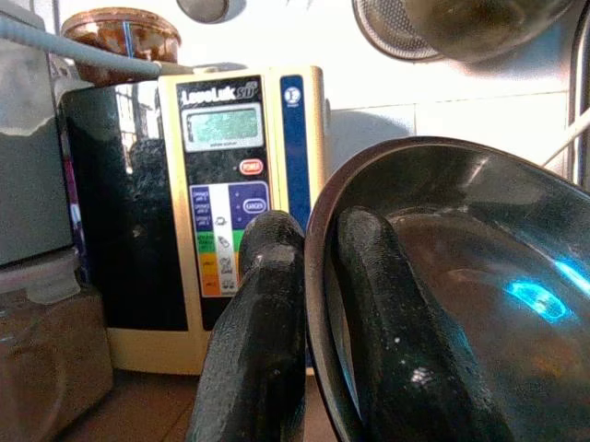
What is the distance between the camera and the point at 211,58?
0.51 meters

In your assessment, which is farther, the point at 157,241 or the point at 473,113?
the point at 473,113

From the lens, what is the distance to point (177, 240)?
338 millimetres

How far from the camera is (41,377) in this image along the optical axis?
0.28 meters

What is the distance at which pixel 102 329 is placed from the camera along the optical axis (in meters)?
0.34

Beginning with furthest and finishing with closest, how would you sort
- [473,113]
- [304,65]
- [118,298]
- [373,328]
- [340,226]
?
[473,113], [118,298], [304,65], [340,226], [373,328]

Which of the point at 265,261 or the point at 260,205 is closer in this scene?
the point at 265,261

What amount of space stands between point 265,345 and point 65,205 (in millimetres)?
355

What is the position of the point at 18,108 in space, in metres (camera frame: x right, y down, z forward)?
(-0.232, -0.095, 0.309)

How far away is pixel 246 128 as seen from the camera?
317mm

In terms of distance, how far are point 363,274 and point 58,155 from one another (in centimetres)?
36.1

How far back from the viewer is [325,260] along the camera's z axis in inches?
3.80

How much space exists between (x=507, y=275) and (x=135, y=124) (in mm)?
309

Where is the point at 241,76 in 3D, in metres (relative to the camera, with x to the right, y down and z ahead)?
(-0.048, -0.121, 0.311)

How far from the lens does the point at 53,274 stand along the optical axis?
29.8 centimetres

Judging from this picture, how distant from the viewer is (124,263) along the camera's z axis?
1.147 feet

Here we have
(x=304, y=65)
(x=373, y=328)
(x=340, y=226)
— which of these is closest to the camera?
(x=373, y=328)

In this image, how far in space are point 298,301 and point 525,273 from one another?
6.18 inches

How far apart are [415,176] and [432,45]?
0.30m

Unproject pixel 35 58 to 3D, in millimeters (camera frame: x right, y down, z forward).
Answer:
(-233, -145, 329)

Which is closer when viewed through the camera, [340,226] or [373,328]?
[373,328]

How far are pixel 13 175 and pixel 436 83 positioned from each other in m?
0.45

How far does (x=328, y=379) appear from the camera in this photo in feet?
0.23
